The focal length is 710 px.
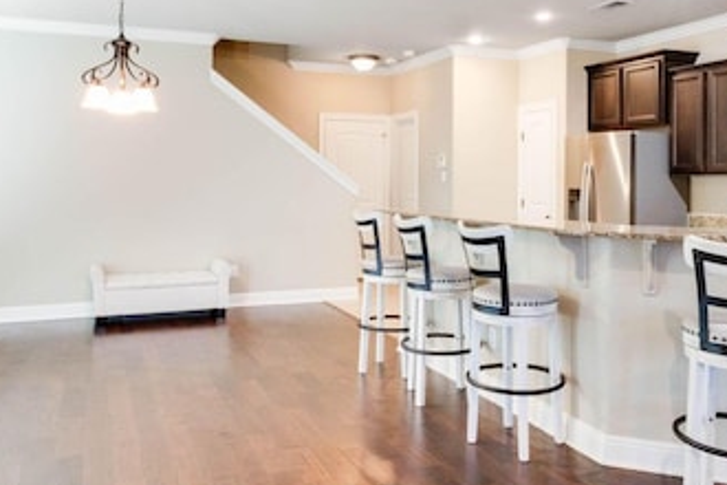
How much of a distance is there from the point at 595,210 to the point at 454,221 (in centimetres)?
286

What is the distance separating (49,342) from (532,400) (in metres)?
3.72

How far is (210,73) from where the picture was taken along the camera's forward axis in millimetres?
6728

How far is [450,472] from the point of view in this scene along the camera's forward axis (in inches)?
126

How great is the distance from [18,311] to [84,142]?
1.59 m

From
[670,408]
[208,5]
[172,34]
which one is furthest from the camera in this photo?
[172,34]

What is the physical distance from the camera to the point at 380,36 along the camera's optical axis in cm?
677

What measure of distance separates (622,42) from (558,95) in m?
0.84

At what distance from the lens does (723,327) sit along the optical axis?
266cm

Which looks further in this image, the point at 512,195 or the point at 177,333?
the point at 512,195

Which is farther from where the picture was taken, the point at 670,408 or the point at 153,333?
the point at 153,333

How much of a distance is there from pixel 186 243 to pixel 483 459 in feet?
14.0

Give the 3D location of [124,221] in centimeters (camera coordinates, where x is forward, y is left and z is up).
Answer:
(660, 221, 21)

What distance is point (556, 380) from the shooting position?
343cm

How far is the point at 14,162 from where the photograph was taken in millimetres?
6222

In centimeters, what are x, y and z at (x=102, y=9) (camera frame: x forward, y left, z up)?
(572, 215, 192)

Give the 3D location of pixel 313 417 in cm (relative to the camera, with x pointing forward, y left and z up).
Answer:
(390, 26, -92)

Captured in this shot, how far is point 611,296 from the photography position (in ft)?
10.5

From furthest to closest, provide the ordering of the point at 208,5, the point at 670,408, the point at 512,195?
the point at 512,195 > the point at 208,5 > the point at 670,408

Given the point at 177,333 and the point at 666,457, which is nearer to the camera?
the point at 666,457

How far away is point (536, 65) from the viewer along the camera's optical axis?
7.29 m

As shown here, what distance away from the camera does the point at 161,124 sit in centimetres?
663

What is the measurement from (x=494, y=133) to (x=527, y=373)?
14.7 feet
